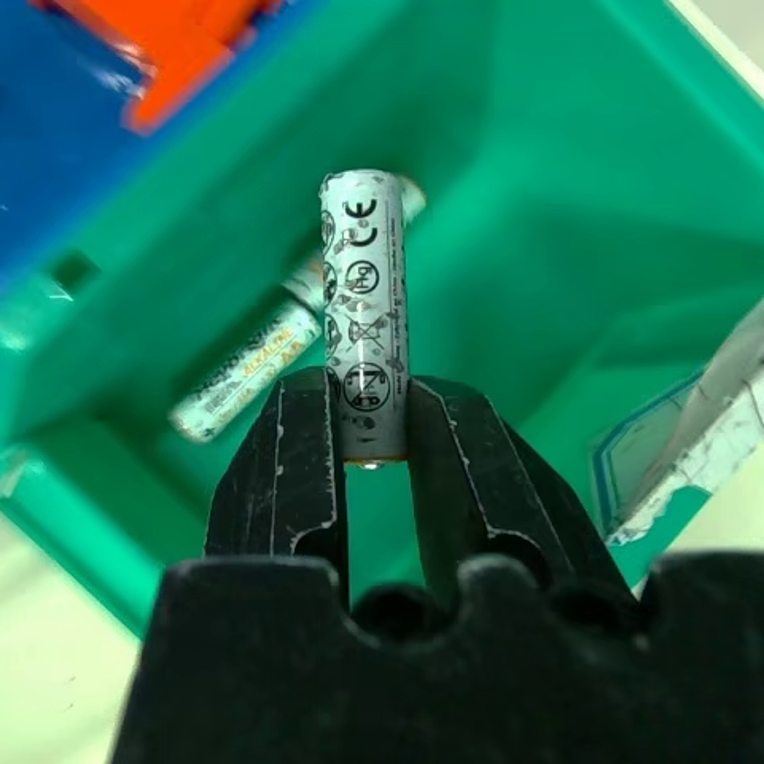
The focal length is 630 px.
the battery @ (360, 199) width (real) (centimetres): 1.4
